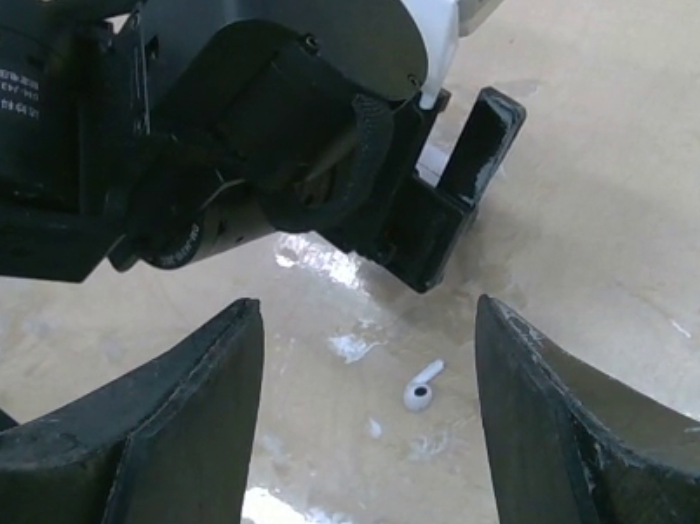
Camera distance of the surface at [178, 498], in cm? 8.7 cm
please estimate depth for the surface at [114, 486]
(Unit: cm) 6.6 cm
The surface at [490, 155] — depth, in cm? 29.1 cm
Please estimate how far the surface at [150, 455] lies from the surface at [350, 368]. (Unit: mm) 319 mm
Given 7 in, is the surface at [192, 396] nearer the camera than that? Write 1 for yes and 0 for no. 1
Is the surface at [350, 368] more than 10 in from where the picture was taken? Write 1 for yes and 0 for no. 1
